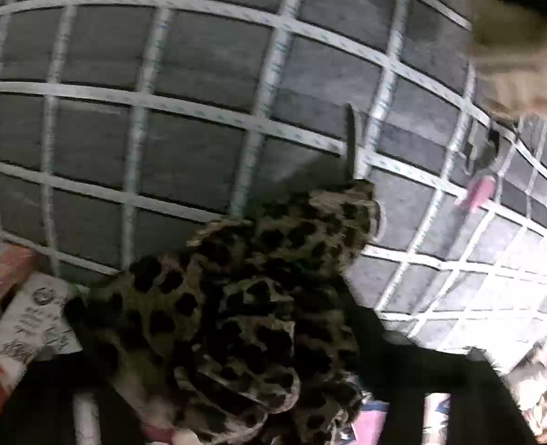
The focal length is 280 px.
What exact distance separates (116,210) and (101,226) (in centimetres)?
2.4

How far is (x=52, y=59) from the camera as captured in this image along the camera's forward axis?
13.2 centimetres

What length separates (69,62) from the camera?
137 mm

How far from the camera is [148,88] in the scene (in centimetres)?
15.9

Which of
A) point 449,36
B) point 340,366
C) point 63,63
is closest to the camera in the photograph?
point 340,366

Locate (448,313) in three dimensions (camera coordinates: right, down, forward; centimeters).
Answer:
(22.1, 11.6, 29.4)

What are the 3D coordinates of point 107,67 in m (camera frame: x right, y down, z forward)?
(-0.112, -0.104, 0.146)

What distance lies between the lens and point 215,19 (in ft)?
0.468

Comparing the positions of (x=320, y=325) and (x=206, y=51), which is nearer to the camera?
(x=320, y=325)

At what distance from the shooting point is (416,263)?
0.826 ft

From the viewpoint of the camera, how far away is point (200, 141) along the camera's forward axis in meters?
0.184

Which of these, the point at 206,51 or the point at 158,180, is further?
the point at 158,180

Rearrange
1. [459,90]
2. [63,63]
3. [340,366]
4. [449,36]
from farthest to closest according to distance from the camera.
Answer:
[459,90], [449,36], [63,63], [340,366]

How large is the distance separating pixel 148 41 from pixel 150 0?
30 mm

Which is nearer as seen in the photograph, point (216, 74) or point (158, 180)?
point (216, 74)

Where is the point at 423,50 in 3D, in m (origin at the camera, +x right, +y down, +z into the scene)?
(0.116, -0.128, 0.164)

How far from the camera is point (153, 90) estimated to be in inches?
6.32

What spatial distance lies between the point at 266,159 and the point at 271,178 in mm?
15

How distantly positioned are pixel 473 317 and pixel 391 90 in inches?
12.71

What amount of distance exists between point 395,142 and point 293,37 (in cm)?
11.1

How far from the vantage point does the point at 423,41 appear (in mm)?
160

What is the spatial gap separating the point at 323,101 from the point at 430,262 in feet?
0.619

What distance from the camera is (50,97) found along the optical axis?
0.146m
